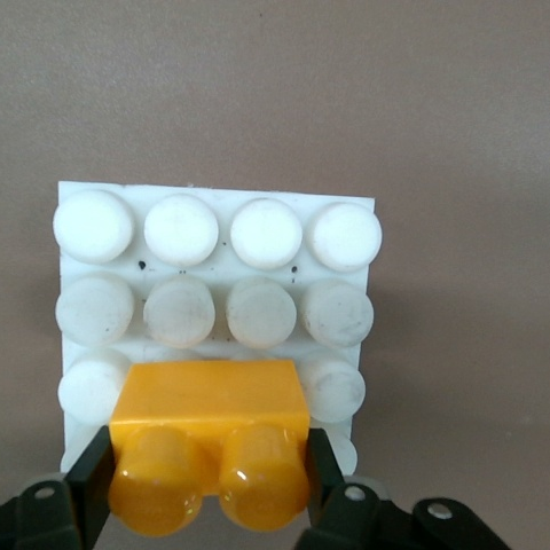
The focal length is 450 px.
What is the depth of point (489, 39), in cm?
18.6
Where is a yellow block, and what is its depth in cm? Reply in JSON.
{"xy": [199, 429], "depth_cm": 13.8}
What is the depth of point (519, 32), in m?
0.19
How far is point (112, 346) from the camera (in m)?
0.18
